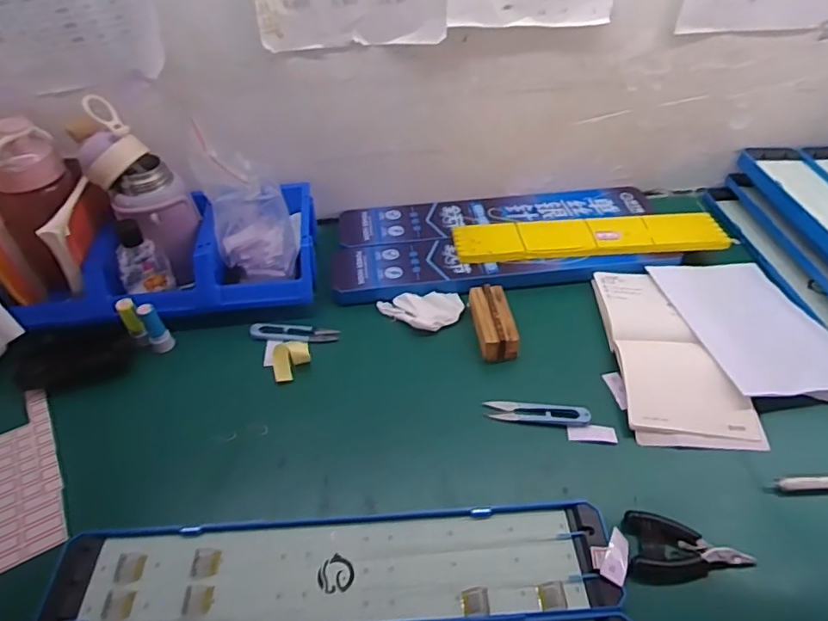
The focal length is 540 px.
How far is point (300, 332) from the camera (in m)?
0.617
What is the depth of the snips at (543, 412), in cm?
54.7
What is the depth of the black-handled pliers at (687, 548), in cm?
44.3
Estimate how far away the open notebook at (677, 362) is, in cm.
59.3
